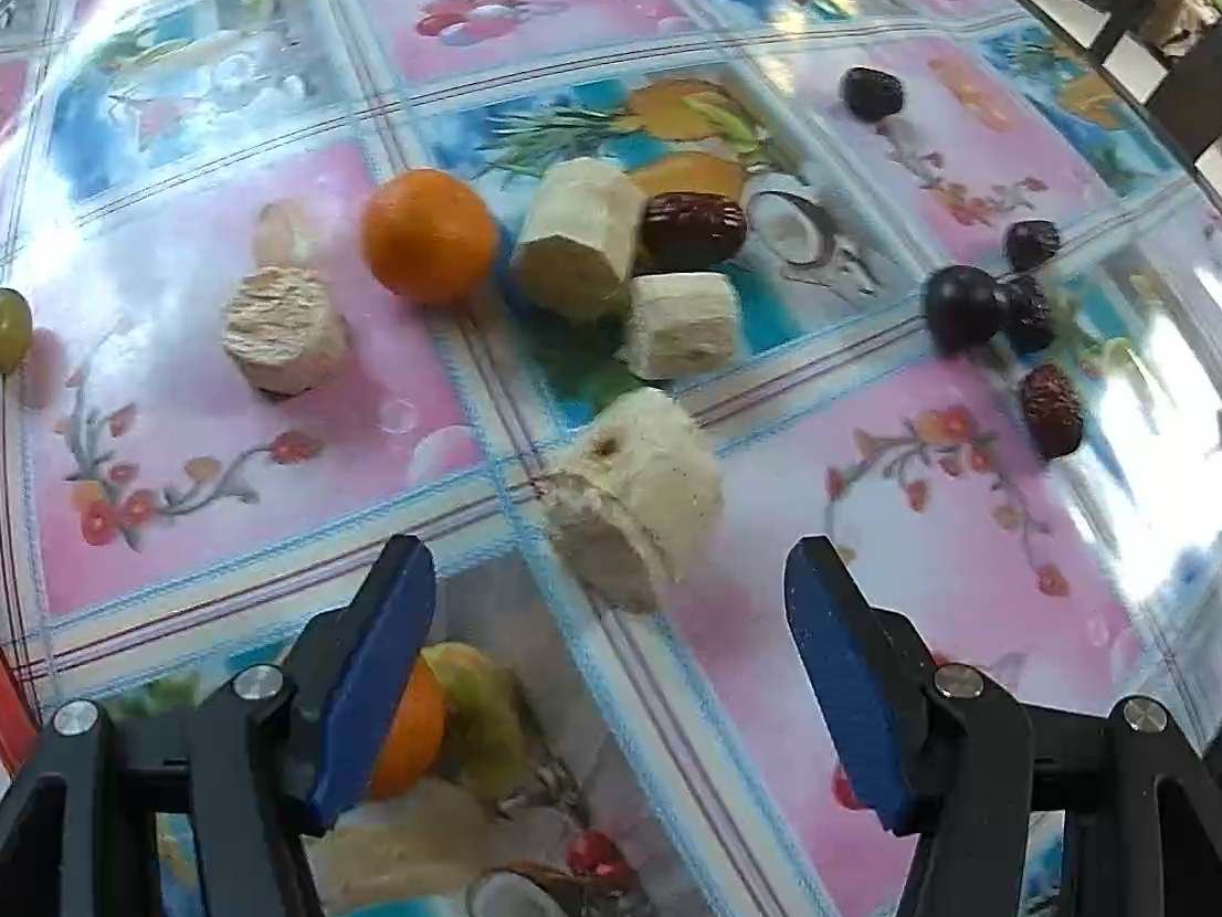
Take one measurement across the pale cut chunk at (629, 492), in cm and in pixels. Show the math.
True size ≈ 3.5 cm
Opposite edges: (574, 439), (701, 562)
Size in pixels = √((701 - 574)² + (562 - 439)²) = 177 px
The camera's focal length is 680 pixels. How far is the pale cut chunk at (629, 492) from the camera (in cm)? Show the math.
Depth = focal length × true size / size in pixels = 680 × 3.5 / 177 = 13.4 cm
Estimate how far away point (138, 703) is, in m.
0.12
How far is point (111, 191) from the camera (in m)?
0.19
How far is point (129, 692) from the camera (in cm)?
11.7
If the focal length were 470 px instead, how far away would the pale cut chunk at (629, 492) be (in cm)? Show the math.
Depth = focal length × true size / size in pixels = 470 × 3.5 / 177 = 9.3 cm
